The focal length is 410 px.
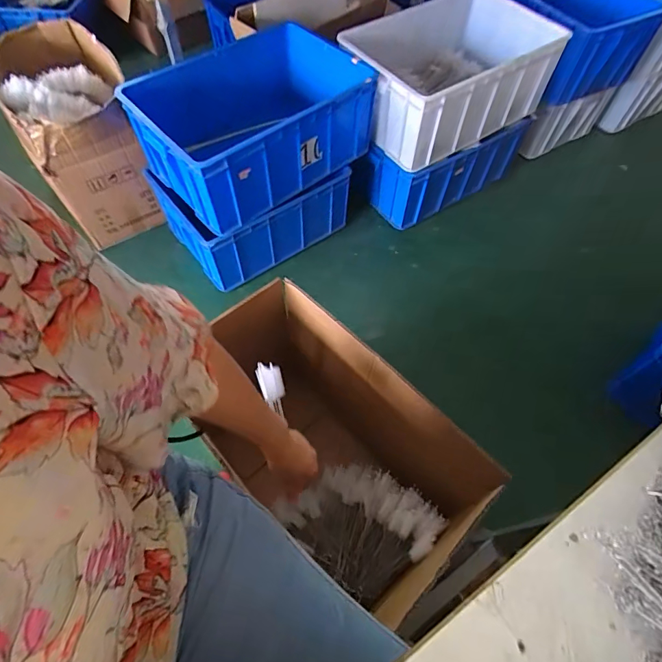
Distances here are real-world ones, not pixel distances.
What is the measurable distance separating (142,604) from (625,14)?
5.450 ft

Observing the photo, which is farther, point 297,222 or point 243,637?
point 297,222

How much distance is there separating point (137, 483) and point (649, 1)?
165.9 cm

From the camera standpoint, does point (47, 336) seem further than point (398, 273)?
No

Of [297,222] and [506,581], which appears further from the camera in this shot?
[297,222]

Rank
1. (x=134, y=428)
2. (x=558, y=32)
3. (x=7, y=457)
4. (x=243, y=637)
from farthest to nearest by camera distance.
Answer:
(x=558, y=32) → (x=243, y=637) → (x=134, y=428) → (x=7, y=457)

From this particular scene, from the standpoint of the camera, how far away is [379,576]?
2.613 feet

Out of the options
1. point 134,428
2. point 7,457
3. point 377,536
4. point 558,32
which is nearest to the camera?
point 7,457

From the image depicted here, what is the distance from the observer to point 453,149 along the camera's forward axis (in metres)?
1.278

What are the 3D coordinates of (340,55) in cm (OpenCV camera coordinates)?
(2.9, -79.6, 118.2)

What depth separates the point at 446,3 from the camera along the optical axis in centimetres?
124.5

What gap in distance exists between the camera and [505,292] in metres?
1.442

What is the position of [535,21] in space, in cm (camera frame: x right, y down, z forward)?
(57.1, -86.4, 114.0)

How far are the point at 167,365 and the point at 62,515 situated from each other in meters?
0.134

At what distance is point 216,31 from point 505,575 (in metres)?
2.279

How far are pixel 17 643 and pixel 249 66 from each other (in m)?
1.489

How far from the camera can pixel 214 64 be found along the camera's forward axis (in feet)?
3.968

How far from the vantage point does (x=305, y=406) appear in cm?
110.1

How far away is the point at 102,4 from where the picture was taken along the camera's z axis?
1.999 meters

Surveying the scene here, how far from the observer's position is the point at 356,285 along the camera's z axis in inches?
54.85

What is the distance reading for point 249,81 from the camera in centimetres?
131.5

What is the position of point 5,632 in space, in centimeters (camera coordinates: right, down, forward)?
(-13.0, 12.0, 16.3)

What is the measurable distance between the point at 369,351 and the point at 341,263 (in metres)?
0.761
